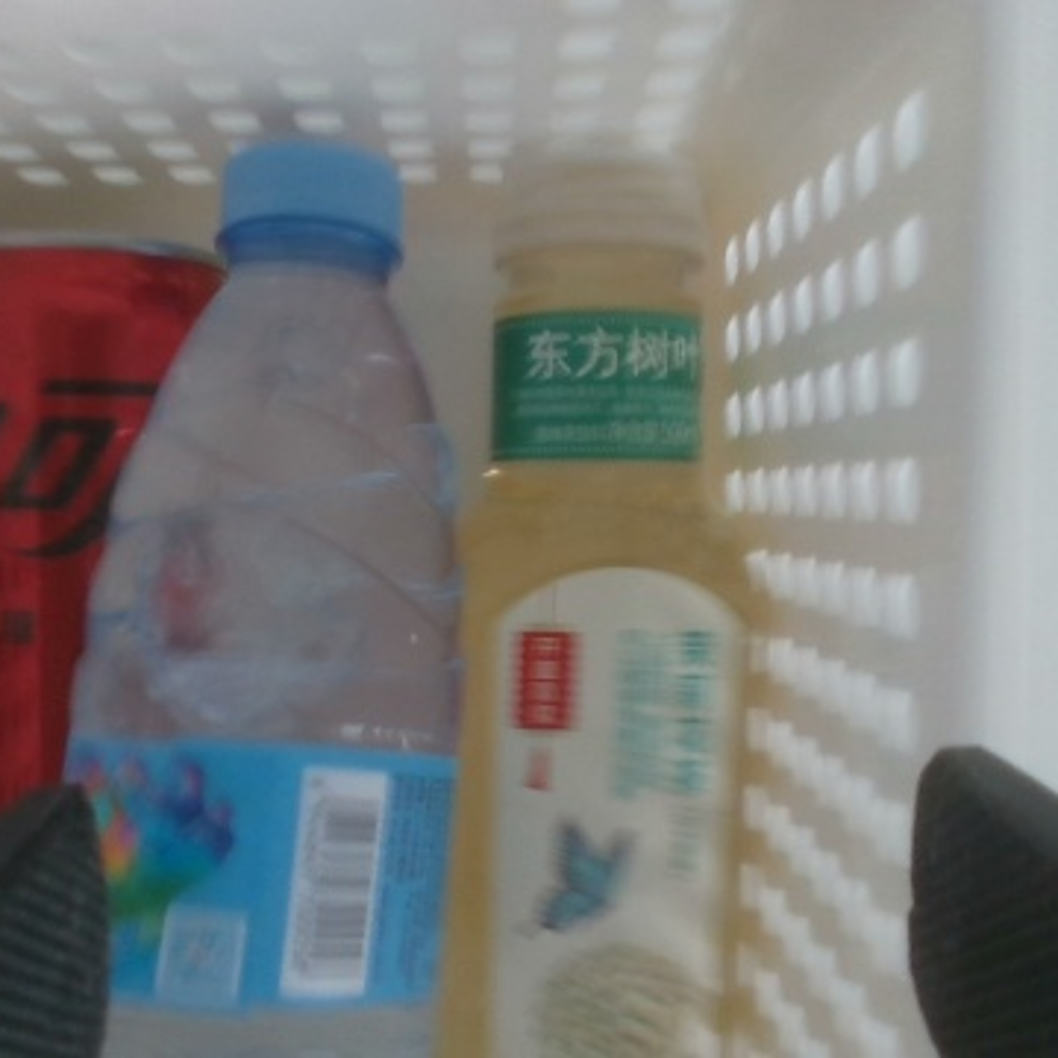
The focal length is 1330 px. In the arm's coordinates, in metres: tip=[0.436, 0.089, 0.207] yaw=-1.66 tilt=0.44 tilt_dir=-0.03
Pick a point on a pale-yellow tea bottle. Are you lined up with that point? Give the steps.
Pale-yellow tea bottle: at (609, 648)
Spot straight below the gripper: (533, 739)
Offset right in the image ~ 0.015 m
Offset up in the image ~ 0.015 m
Image right, in the arm's axes = (cos(yaw), sin(yaw)) = (cos(-1.66), sin(-1.66)) = (-0.089, -0.996)
Image up, in the arm's axes = (-sin(yaw), cos(yaw)) = (0.996, -0.089)
Move = offset right * image right + offset up * image up = 0.015 * (-0.089, -0.996) + 0.015 * (0.996, -0.089) = (0.014, -0.016) m
Target = tip + move = (0.436, 0.089) + (0.014, -0.016) = (0.450, 0.073) m
Length of the move = sqrt(0.014**2 + (-0.016)**2) = 0.021 m
Lined up (within 0.02 m)? 0.021 >= 0.02, so no
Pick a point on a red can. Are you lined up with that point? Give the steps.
Red can: at (22, 530)
Spot straight below the gripper: (533, 739)
Offset right in the image ~ -0.090 m
Offset up in the image ~ 0.040 m
Image right, in the arm's axes = (cos(yaw), sin(yaw)) = (cos(-1.66), sin(-1.66)) = (-0.089, -0.996)
Image up, in the arm's axes = (-sin(yaw), cos(yaw)) = (0.996, -0.089)
Move = offset right * image right + offset up * image up = -0.090 * (-0.089, -0.996) + 0.040 * (0.996, -0.089) = (0.048, 0.086) m
Target = tip + move = (0.436, 0.089) + (0.048, 0.086) = (0.484, 0.175) m
Length of the move = sqrt(0.048**2 + 0.086**2) = 0.098 m
Lined up (within 0.02 m)? 0.098 >= 0.02, so no
